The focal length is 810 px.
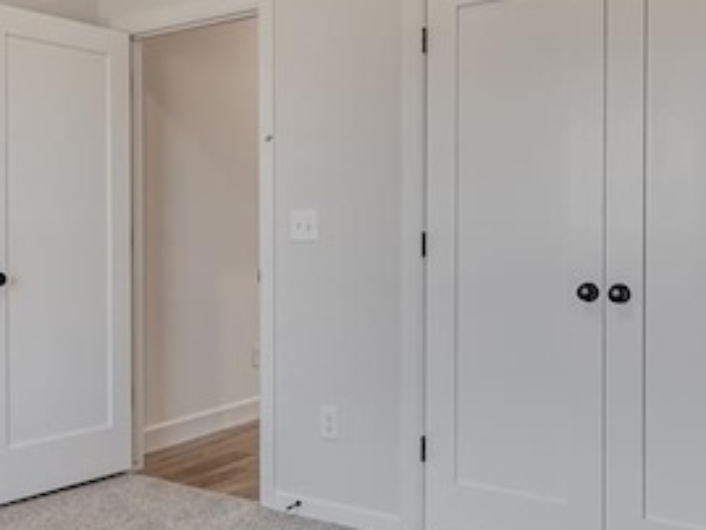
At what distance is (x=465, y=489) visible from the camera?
287 centimetres

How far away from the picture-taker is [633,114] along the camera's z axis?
8.25ft

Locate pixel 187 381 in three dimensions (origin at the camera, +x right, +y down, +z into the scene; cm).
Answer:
(-91, 64, 440)

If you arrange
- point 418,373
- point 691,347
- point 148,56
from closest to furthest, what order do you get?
1. point 691,347
2. point 418,373
3. point 148,56

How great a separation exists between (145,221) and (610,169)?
2.43m

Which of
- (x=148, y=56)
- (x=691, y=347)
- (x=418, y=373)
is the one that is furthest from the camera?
(x=148, y=56)

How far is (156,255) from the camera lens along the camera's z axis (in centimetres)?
421

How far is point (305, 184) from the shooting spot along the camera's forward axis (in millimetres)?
3154

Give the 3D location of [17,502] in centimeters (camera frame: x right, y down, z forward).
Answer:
(-138, 97, 326)

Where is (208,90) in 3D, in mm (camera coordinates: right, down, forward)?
(-821, -985, 4496)

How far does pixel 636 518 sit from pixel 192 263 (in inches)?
105

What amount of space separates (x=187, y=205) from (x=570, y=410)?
8.16ft

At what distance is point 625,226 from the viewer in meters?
2.54

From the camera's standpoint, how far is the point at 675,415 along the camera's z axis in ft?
8.19

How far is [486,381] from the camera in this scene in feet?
9.22

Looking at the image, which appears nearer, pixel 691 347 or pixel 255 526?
pixel 691 347

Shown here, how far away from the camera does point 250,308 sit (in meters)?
4.86

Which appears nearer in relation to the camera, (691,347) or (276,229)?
(691,347)

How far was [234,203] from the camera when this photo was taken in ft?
15.4

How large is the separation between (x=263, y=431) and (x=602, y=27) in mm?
1964

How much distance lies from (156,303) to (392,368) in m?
1.70

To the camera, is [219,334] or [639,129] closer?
[639,129]

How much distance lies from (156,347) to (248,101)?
157 centimetres
